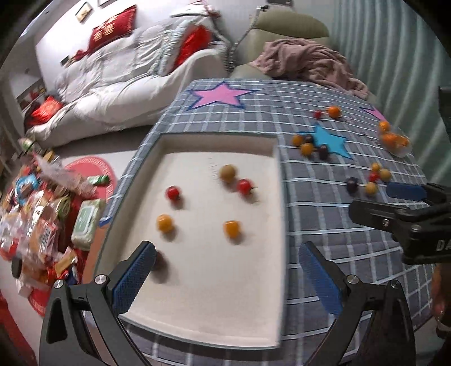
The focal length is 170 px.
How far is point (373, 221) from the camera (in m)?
0.09
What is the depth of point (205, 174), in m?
0.26
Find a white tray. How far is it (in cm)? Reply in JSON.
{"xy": [220, 292], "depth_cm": 16.5}
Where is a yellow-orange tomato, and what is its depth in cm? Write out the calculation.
Position in the image: (230, 226)
Endpoints: (231, 220), (232, 238)
Size in the image = sqrt((232 - 231)^2 + (238 - 220)^2) = 18 px
True size ≈ 2.1 cm
Depth = focal length * true size / size in the image = 170 * 2.1 / 18 = 19.8 cm
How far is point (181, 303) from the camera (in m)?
0.16
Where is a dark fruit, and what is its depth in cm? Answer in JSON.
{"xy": [351, 183], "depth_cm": 22.4}
